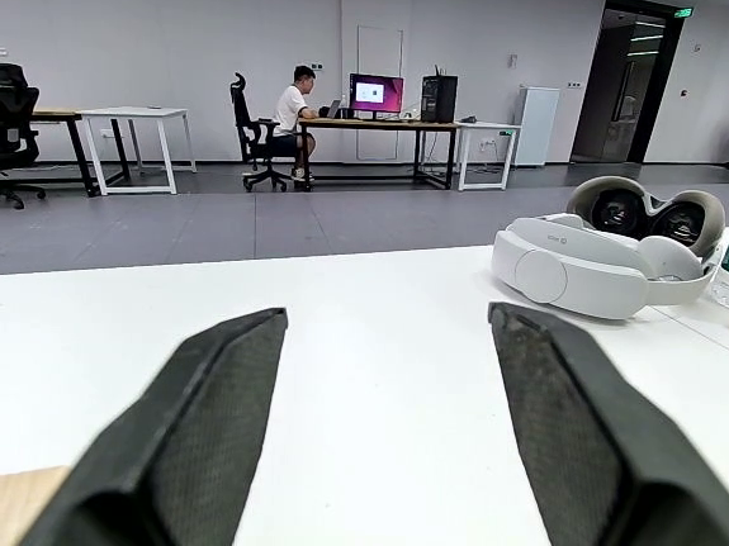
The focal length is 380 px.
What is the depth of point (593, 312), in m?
0.34
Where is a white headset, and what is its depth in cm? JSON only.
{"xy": [567, 266], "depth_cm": 34.1}
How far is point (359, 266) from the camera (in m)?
0.42
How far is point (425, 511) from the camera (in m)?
0.18
